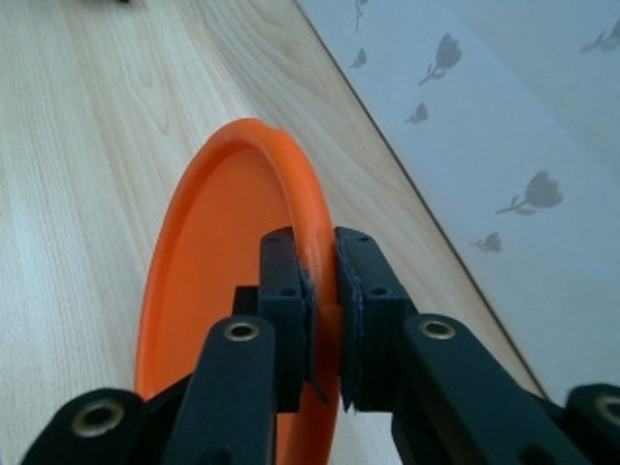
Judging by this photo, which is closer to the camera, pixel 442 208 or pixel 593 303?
pixel 593 303

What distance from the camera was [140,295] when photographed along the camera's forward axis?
22.6 cm

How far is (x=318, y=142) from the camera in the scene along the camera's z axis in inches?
12.25

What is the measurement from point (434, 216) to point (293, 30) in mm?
212

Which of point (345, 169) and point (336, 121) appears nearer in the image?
point (345, 169)

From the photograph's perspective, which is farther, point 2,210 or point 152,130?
point 152,130

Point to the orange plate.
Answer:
(229,281)

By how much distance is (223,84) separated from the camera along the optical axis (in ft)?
1.06

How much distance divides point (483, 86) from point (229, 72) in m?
0.19

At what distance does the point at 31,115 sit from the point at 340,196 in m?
0.22

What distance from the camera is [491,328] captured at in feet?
0.87

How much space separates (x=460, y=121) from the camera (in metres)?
0.25

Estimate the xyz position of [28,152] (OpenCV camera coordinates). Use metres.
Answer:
(-0.181, -0.052, 0.257)

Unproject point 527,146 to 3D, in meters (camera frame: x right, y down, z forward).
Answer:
(0.108, -0.043, 0.216)

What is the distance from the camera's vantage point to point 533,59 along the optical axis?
0.20 metres

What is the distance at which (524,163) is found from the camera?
0.22 m

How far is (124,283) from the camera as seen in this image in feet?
0.75

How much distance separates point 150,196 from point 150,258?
44 millimetres
